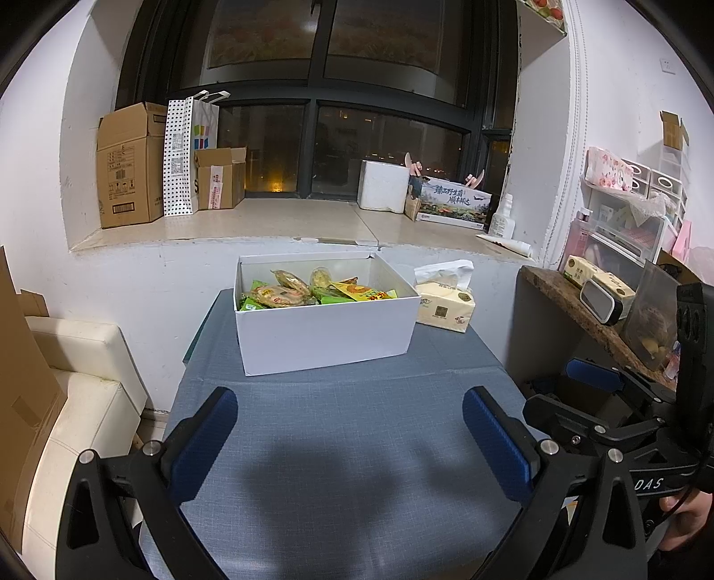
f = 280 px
From this vantage point, how far off is the surface at column 317, row 434? Use a full sentence. The estimated depth of the surface at column 317, row 434 from the camera is 33.1 cm.
If I drew a straight line from the surface at column 340, row 484 to the surface at column 317, row 434, how long would it be? Use a full sentence. Going straight from the surface at column 340, row 484 to the surface at column 317, row 434 covers 7.7 cm.
What depth does the camera see the surface at column 333, row 238 at? Use a full sentence. From the viewpoint of this photo, the surface at column 333, row 238 is 62.1 cm away.
how far is the surface at column 308, row 210 from the surface at column 333, row 238 in real life
Use a full sentence. The estimated distance from the surface at column 308, row 210 to the surface at column 333, row 238 is 30.0 cm.
In this picture, how far from the camera is the surface at column 308, row 210? Use a full sentence. In this image, the depth of the surface at column 308, row 210 is roughly 85.5 cm.
Check whether the distance from the camera to the surface at column 196, row 198 exceeds 100 cm. no
Quick one: depth of the surface at column 363, row 532? Use a full sentence. The z-distance from the camera to the surface at column 363, row 532 is 22.1 cm.
Need the camera-distance difference: the surface at column 387, row 141 minus the surface at column 340, row 484. Use a full sentence. The depth of the surface at column 387, row 141 exceeds that of the surface at column 340, row 484 by 71.8 cm.
